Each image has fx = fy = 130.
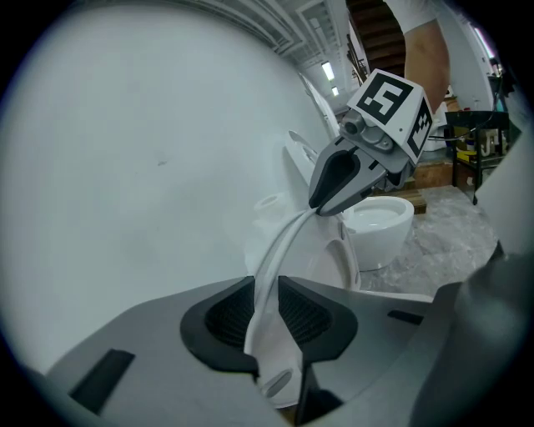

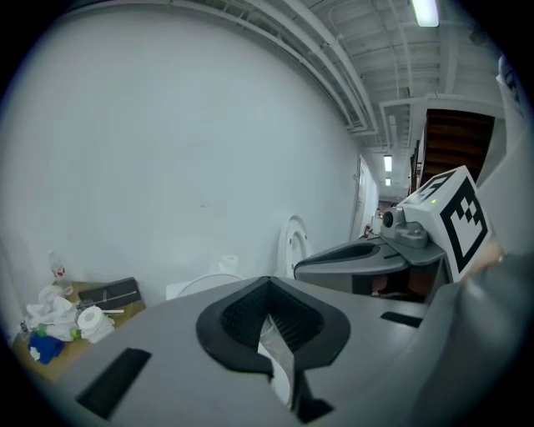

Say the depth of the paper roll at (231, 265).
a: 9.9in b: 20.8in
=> b: 20.8in
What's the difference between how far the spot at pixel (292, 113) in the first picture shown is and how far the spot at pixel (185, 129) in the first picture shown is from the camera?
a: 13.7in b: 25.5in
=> b: 25.5in
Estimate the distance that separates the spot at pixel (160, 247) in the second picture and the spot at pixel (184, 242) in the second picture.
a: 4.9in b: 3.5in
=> a: 4.9in
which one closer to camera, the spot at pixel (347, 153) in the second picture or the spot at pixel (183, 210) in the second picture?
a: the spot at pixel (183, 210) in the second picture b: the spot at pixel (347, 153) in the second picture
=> a: the spot at pixel (183, 210) in the second picture
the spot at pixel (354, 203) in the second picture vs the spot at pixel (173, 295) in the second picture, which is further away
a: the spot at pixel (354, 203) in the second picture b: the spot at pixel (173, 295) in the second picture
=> a: the spot at pixel (354, 203) in the second picture
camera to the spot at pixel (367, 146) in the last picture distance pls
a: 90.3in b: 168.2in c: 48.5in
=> a: 90.3in
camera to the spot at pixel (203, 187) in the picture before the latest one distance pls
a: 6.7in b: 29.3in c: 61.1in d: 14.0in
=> d: 14.0in
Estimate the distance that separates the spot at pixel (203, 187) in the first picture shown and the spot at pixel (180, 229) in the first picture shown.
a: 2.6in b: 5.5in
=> b: 5.5in
